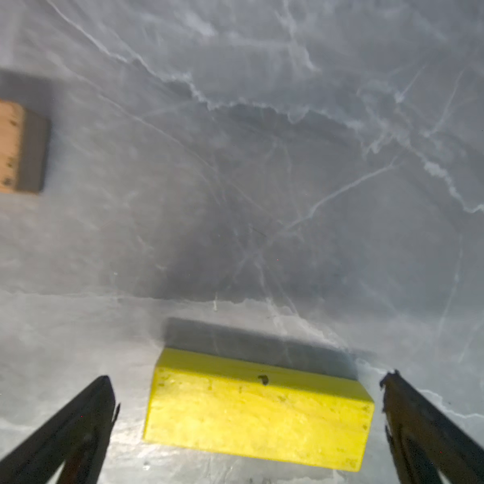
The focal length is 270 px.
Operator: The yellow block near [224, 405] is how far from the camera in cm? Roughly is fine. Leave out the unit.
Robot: 11
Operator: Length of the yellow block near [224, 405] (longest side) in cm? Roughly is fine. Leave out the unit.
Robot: 9
